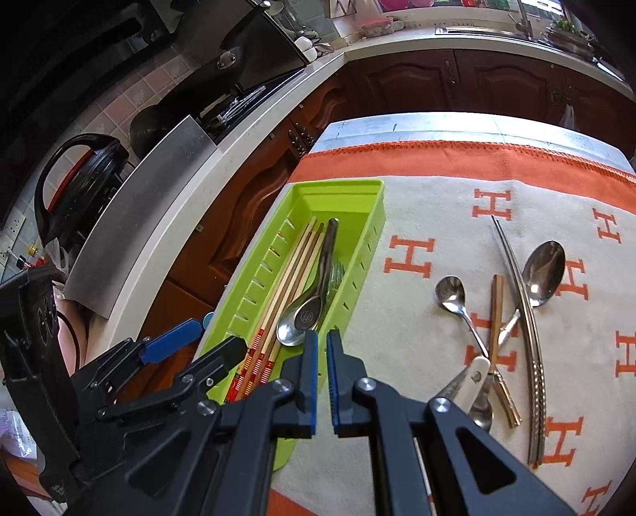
**Question:** Where along the depth axis is pixel column 326, row 304, counting from the camera?
(A) 0.129 m
(B) 0.229 m
**Answer:** B

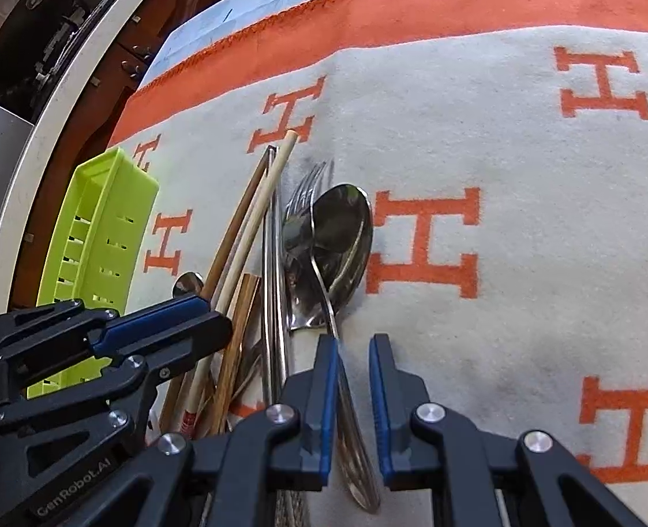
**Question:** Where along the depth axis is pixel column 405, row 7, counting from the camera?
(A) 0.175 m
(B) 0.384 m
(C) 0.568 m
(D) 0.259 m
**Answer:** A

